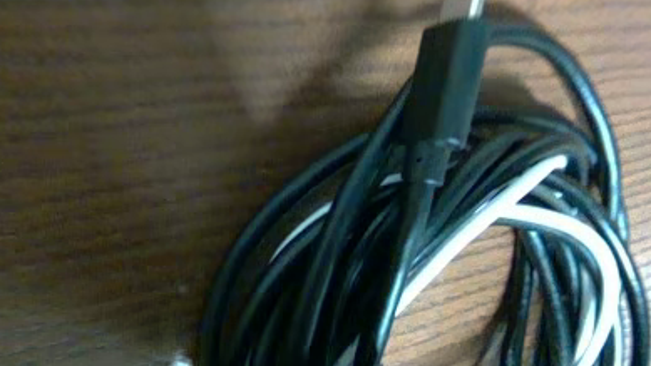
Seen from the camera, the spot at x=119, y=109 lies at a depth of 8.5 centimeters.
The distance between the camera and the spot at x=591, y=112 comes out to 13.9 centimeters.
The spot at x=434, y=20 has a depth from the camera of 11.3 centimeters.
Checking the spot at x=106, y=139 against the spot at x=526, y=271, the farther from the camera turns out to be the spot at x=526, y=271.
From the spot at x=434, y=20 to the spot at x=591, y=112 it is 5.2 centimeters.
